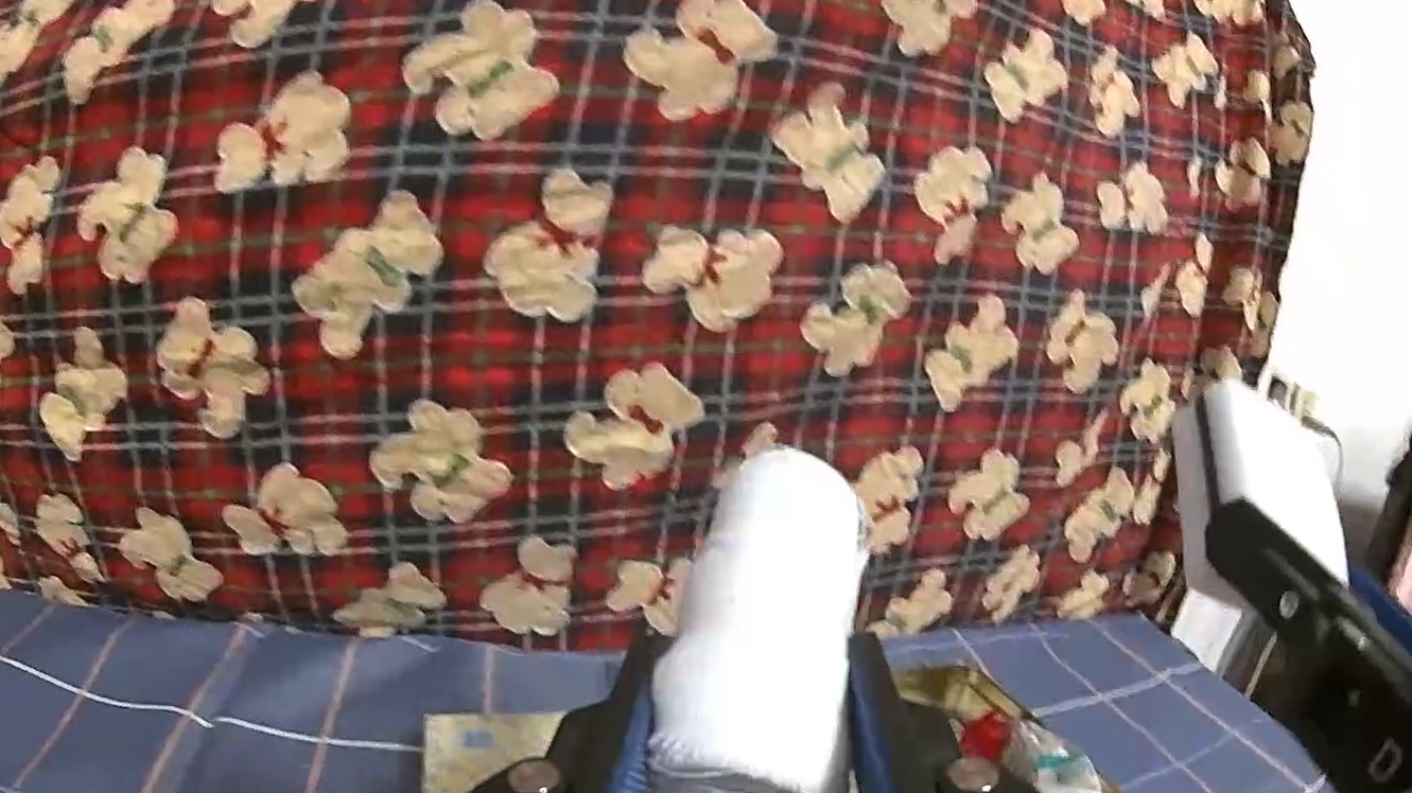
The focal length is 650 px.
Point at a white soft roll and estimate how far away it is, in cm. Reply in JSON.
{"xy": [751, 738], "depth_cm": 9.1}
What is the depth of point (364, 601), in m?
0.34
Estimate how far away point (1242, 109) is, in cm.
42.6
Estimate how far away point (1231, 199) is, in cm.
46.3
